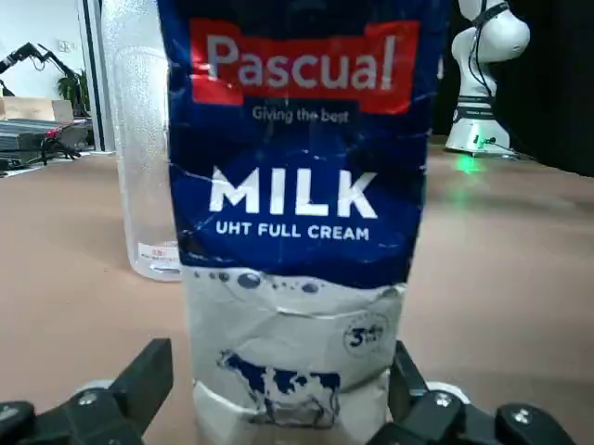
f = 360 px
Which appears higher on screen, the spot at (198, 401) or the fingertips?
the fingertips
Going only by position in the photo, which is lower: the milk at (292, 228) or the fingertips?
the fingertips
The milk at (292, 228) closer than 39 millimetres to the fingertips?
nope
